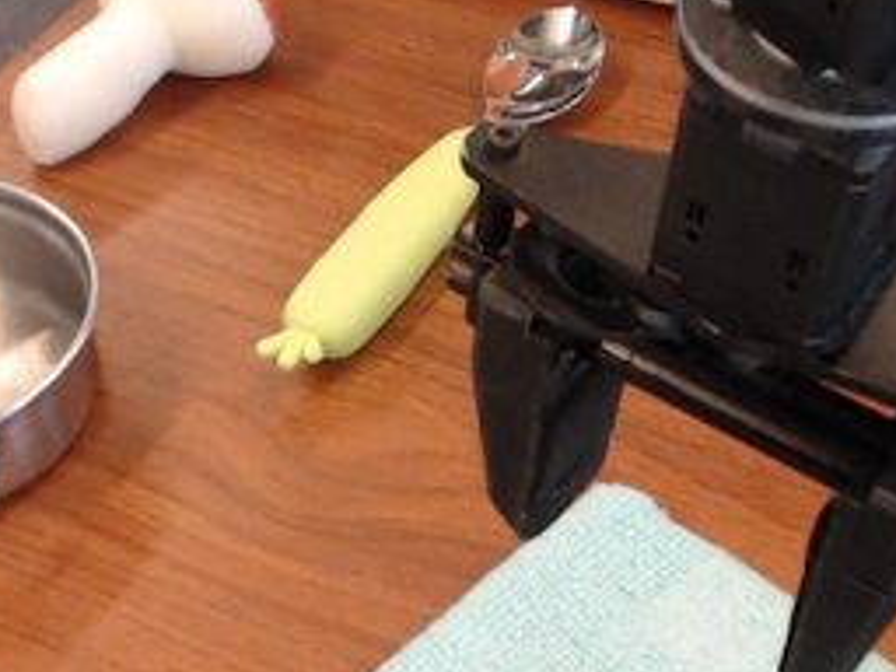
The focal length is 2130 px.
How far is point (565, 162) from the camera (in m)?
0.323
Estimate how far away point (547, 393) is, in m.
0.332
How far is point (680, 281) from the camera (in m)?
0.305
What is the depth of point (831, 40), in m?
0.265
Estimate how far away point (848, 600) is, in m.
0.321
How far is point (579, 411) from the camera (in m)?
0.350
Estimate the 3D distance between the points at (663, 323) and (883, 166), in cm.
5.6
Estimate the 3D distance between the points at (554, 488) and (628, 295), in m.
0.042
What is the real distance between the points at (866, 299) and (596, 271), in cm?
4.7
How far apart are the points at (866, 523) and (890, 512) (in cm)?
0.5
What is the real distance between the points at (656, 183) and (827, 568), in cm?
6.4
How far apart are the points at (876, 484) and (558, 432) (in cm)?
6.2
